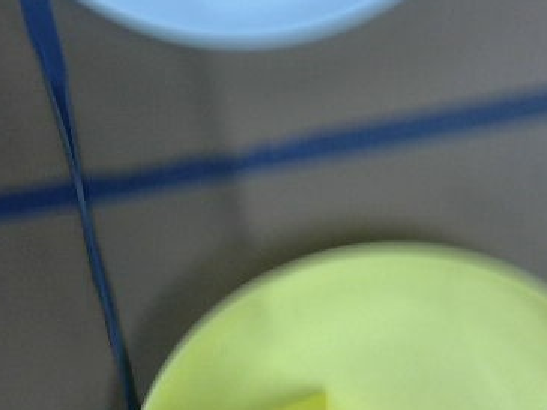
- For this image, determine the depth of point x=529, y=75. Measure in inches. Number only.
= 9.4
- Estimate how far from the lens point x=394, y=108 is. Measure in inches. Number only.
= 9.5
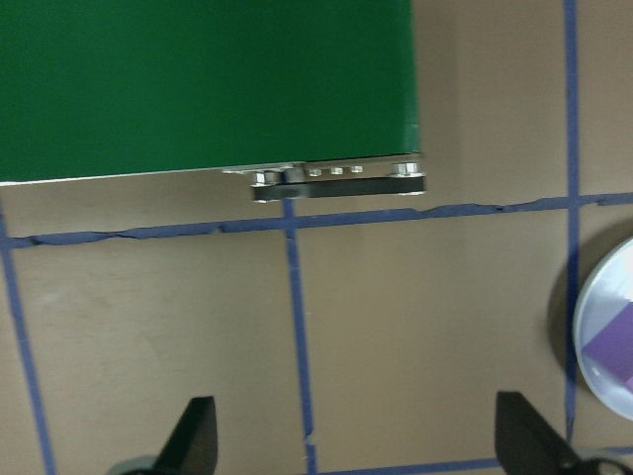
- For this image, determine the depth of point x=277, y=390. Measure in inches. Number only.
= 16.5
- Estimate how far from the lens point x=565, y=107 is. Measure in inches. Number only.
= 14.8
